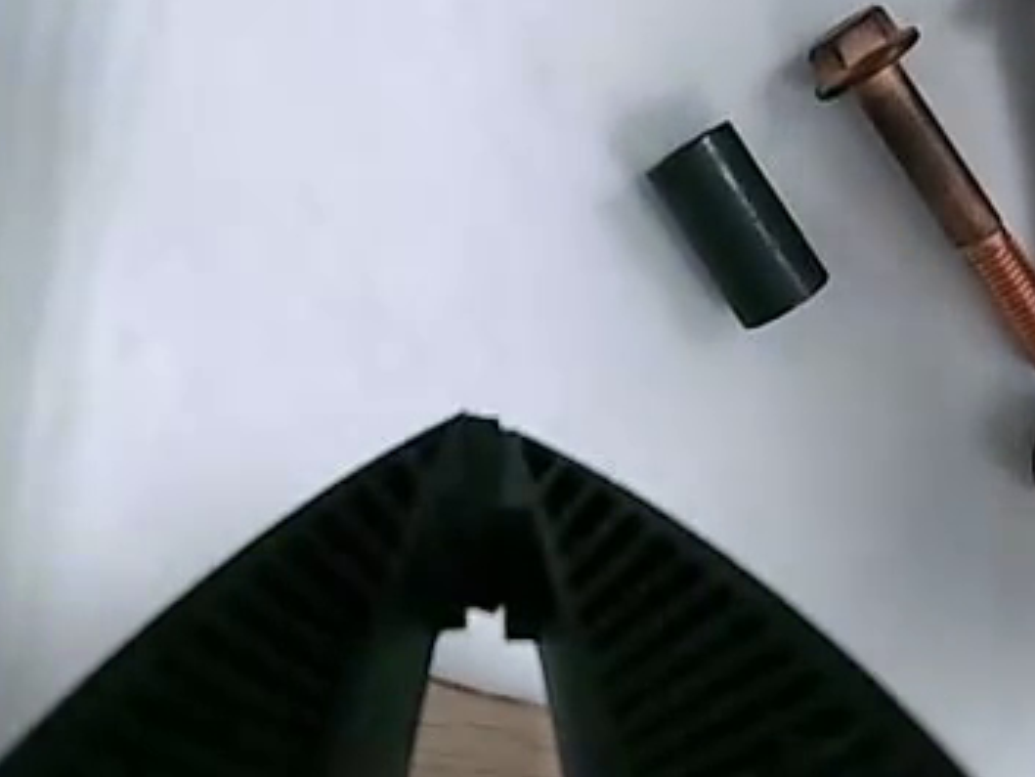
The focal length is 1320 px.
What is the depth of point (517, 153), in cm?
24.2
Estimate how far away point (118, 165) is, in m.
0.24
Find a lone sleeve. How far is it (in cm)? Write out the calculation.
Position in the image: (737, 224)
Endpoints: (683, 144), (793, 310)
Apparent size = sqrt((793 - 683)^2 + (310 - 144)^2) = 199 px
Actual size: about 3.4 cm
Depth = focal length * actual size / apparent size = 1320 * 3.4 / 199 = 22.6 cm
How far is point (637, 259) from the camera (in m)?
0.24
